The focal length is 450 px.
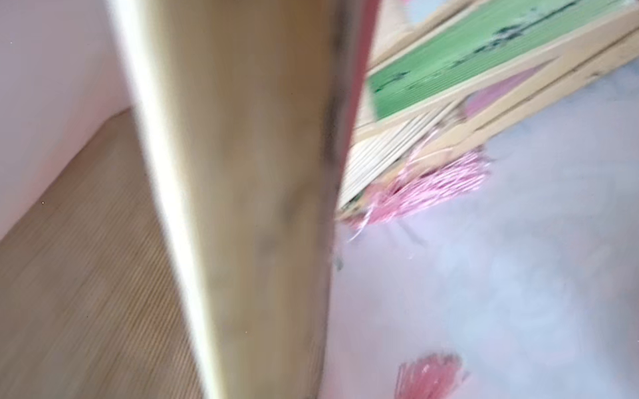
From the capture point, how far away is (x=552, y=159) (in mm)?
229

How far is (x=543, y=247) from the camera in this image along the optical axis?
225 millimetres

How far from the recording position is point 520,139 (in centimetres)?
23.9

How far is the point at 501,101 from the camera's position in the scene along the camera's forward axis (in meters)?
0.219

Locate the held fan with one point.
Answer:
(239,124)

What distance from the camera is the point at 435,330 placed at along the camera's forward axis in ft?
0.828

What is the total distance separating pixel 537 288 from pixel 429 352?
0.063 metres

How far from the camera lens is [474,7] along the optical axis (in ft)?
0.665

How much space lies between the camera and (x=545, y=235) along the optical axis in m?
0.226

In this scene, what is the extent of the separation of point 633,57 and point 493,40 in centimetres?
5.4

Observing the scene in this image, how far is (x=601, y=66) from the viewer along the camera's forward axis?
204 mm

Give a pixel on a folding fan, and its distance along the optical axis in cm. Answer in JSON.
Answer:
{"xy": [509, 31], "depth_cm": 19.7}

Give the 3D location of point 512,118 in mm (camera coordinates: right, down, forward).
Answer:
(90, -37, 228)

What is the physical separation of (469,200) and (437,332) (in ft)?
0.221

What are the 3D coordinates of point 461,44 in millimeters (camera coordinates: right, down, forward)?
(62, -65, 207)

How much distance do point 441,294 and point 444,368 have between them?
0.034 metres
